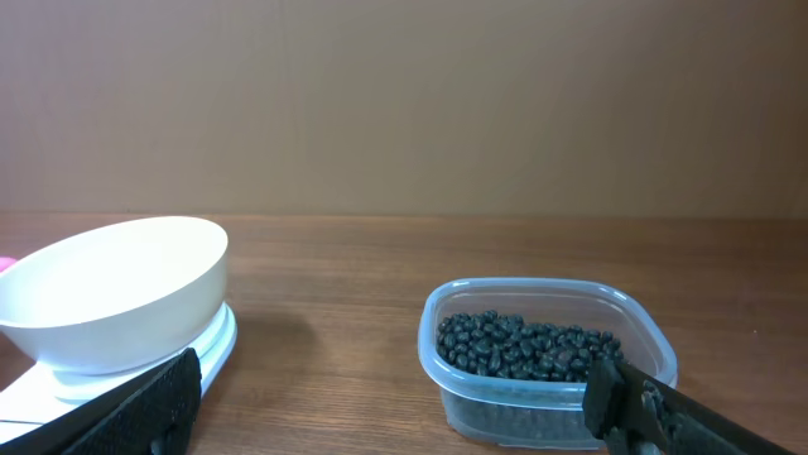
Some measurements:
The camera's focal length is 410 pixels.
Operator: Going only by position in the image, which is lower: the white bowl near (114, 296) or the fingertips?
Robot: the fingertips
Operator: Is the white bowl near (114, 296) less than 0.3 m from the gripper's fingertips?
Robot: no
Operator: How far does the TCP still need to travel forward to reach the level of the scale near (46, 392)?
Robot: 0.157 m
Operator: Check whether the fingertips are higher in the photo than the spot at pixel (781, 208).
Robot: no
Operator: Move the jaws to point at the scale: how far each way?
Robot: left 0.273 m, then down 0.174 m
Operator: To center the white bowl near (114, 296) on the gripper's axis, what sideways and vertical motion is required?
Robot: left 0.264 m, then down 0.142 m
